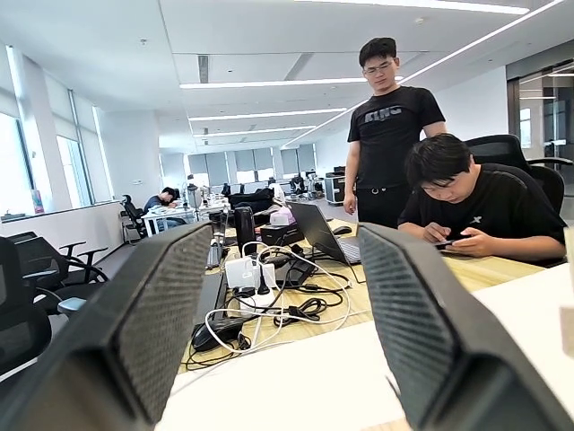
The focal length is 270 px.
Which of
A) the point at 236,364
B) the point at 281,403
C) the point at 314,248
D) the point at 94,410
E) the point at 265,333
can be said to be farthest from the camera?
the point at 314,248

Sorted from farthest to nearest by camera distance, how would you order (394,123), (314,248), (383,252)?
1. (394,123)
2. (314,248)
3. (383,252)

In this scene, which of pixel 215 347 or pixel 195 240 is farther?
pixel 215 347

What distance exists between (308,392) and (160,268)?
1.373 feet

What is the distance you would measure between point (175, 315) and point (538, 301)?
0.766m

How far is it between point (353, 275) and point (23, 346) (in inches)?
51.92

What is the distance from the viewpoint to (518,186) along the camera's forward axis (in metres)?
0.874

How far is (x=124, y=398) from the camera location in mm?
56

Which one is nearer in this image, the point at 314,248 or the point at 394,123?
the point at 314,248

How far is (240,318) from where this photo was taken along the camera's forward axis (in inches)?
23.40

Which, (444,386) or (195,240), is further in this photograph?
(195,240)

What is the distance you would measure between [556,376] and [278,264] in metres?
0.738

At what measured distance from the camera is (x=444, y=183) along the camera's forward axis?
89.0cm

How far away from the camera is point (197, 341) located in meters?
0.545

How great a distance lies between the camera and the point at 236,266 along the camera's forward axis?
765 millimetres

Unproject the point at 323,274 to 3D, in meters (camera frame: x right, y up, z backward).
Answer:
(0.124, -0.169, -0.884)

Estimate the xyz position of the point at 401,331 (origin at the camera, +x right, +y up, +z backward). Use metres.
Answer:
(0.030, -0.028, -0.071)

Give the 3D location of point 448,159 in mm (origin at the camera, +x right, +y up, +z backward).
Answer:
(518, 199, -863)

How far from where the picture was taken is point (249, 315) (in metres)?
0.634

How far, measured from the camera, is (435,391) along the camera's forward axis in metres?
0.057

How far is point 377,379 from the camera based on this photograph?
41.3 centimetres

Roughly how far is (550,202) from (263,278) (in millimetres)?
933

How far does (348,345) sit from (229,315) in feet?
0.991
